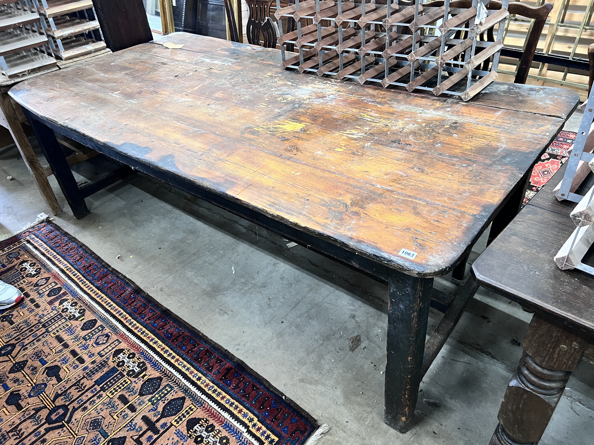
lens-to-table leg at pixel column 405, row 347 distance:
2.17m
